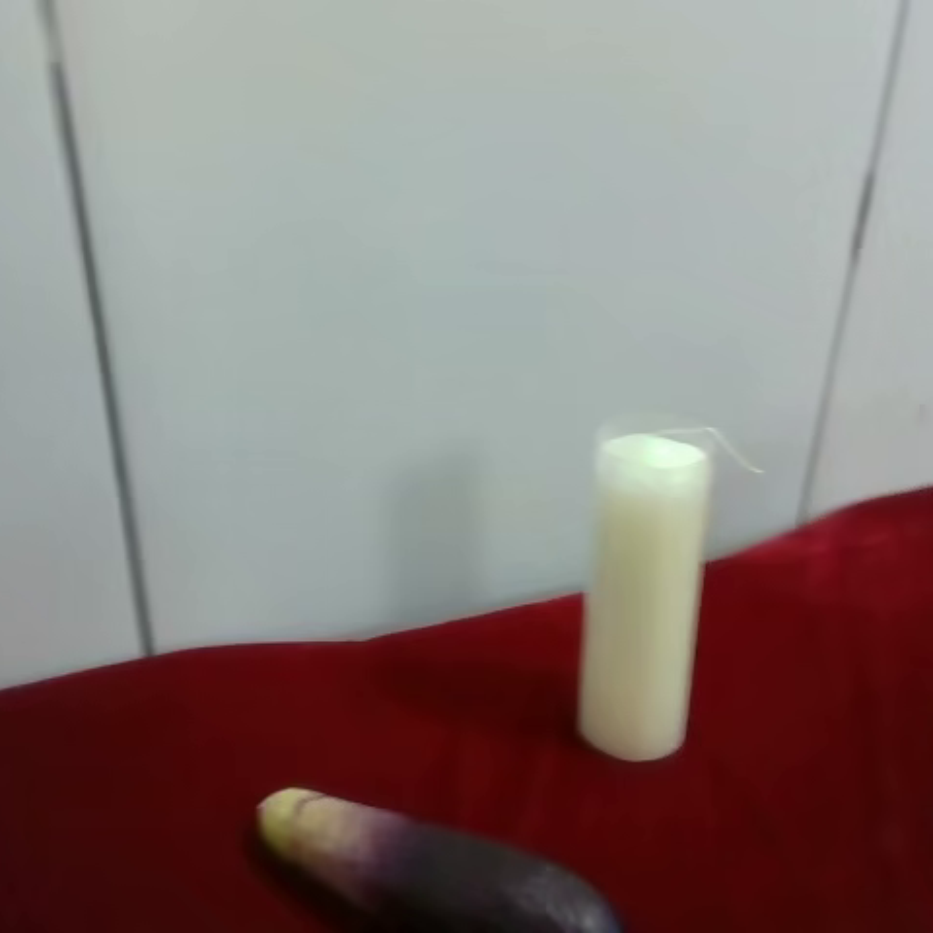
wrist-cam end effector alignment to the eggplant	left by 0 cm, down by 24 cm
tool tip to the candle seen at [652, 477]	36 cm
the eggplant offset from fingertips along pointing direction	24 cm
